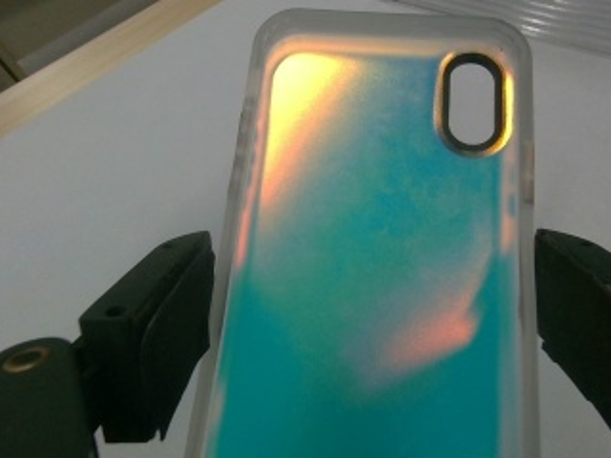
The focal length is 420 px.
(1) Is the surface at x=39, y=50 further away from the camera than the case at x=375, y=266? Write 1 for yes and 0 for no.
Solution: 1
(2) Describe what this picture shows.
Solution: An iridescent teal phone case with translucent edges and an oval camera cutout sits over a pale surface, between the black fingers of a gripper.
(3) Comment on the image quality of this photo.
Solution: Slightly soft and grainy
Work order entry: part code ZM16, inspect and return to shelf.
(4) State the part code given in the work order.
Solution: The part code is ZM16.
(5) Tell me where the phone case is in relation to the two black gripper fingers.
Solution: Between the two fingers
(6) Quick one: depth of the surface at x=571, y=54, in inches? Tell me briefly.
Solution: From the viewpoint of this photo, the surface at x=571, y=54 is 9.9 inches away.
